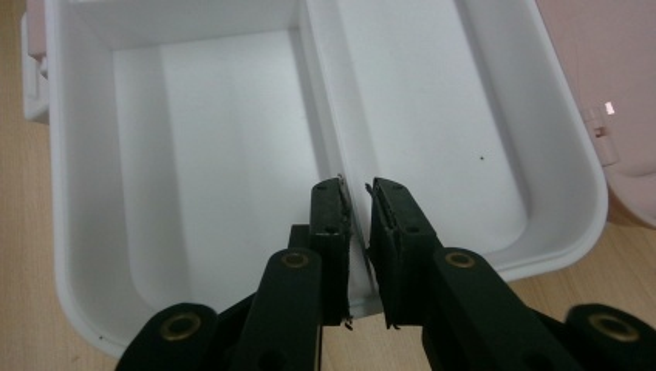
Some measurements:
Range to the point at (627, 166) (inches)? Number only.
5.7
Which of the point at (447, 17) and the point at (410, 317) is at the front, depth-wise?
point at (410, 317)
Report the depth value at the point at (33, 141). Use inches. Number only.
8.6
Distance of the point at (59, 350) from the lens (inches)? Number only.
7.6
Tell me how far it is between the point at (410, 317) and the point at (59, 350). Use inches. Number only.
8.6
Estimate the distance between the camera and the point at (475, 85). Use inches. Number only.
5.3
